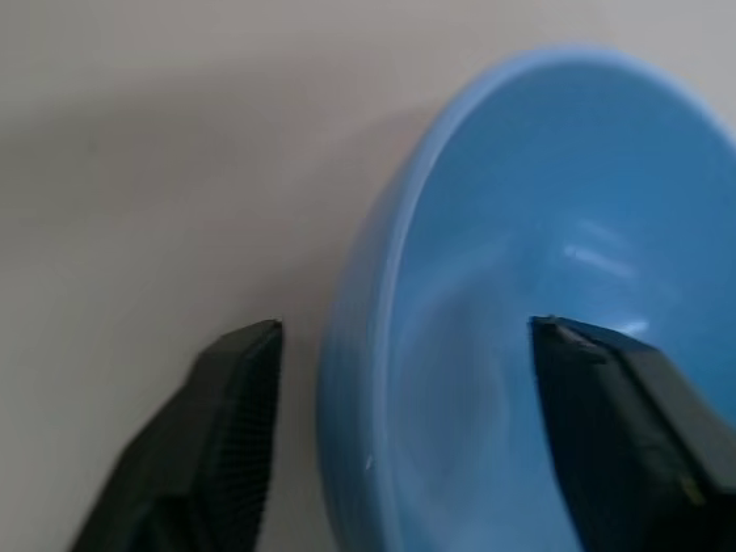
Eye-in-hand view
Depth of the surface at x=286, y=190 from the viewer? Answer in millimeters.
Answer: 124 millimeters
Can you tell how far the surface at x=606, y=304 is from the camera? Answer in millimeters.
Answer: 152 millimeters
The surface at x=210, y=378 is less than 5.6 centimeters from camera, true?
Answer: no
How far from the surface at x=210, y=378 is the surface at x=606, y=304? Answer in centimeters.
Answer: 12 centimeters
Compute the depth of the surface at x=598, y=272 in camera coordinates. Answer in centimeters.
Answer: 15 centimeters
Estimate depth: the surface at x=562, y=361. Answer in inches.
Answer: 3 inches
